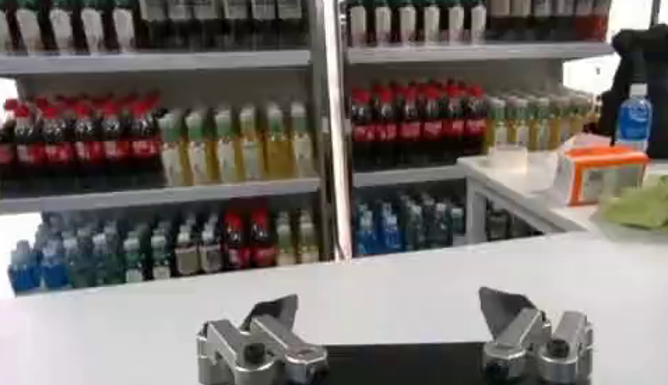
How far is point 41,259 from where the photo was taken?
137.4 centimetres

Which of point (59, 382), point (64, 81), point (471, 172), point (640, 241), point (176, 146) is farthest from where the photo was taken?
point (64, 81)

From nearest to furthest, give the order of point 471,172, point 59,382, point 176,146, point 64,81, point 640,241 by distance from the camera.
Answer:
point 59,382
point 640,241
point 471,172
point 176,146
point 64,81

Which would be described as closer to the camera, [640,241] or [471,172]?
[640,241]

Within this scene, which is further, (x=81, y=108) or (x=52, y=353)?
(x=81, y=108)

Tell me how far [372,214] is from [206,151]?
0.54 meters

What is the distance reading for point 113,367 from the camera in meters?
0.44

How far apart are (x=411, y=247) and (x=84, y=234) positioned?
0.97 meters

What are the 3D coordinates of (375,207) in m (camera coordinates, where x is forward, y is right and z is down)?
(1.570, 0.143, 0.053)

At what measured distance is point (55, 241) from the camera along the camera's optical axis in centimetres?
141.0

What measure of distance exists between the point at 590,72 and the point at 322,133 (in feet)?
3.43

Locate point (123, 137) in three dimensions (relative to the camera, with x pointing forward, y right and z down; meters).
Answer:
(1.322, -0.567, -0.147)

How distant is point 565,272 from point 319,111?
2.675ft

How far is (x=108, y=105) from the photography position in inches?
53.89

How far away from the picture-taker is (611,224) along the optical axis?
0.70 meters

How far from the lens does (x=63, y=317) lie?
0.54 meters

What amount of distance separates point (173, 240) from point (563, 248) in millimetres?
1157

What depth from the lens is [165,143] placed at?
4.367ft

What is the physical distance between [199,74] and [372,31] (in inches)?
24.04

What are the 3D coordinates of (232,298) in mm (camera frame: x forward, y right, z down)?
(554, -117, 125)

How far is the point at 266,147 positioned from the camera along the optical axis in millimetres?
1372

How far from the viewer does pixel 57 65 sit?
1253mm

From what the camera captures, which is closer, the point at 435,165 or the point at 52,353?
the point at 52,353
